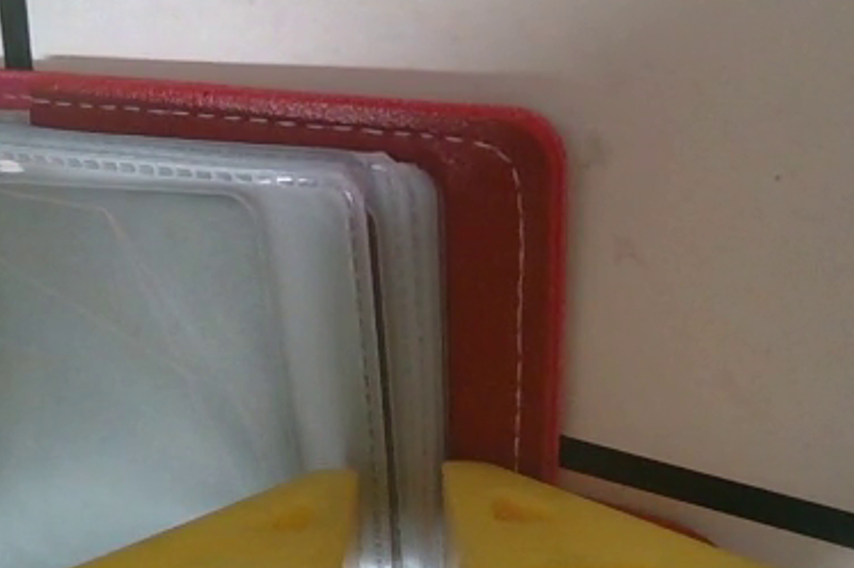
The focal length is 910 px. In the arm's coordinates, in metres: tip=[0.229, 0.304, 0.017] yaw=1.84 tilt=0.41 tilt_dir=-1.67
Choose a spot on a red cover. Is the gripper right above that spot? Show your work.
Red cover: pixel (491, 159)
Where the gripper would land: (404, 510)
Offset right in the image ~ 0.007 m
Offset up in the image ~ 0.038 m
Image right, in the arm's axes = (cos(yaw), sin(yaw)) = (cos(1.84), sin(1.84)) = (-0.266, 0.964)
Image up, in the arm's axes = (-sin(yaw), cos(yaw)) = (-0.964, -0.266)
Move = offset right * image right + offset up * image up = 0.007 * (-0.266, 0.964) + 0.038 * (-0.964, -0.266) = (-0.038, -0.003) m
Target = tip + move = (0.229, 0.304) + (-0.038, -0.003) = (0.191, 0.301) m
Distance to move = sqrt((-0.038)**2 + (-0.003)**2) = 0.038 m
Lined up (within 0.02 m)? 0.038 >= 0.02, so no
